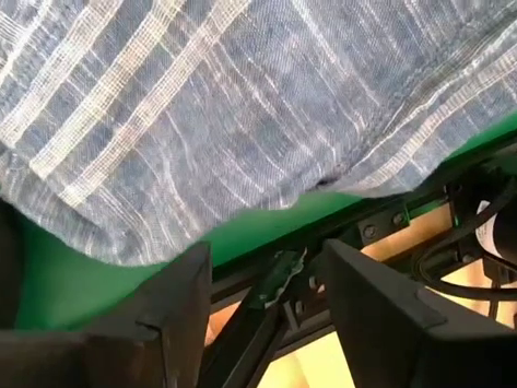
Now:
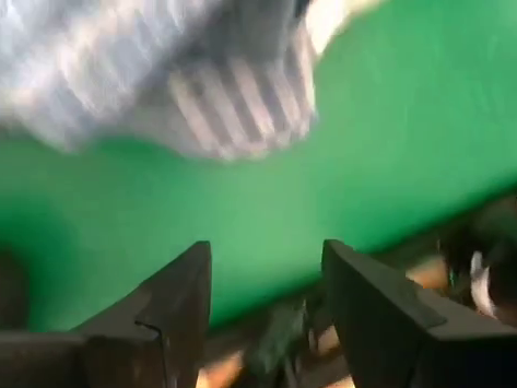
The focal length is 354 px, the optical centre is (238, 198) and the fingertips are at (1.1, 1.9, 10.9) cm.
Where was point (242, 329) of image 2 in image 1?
[245, 272]
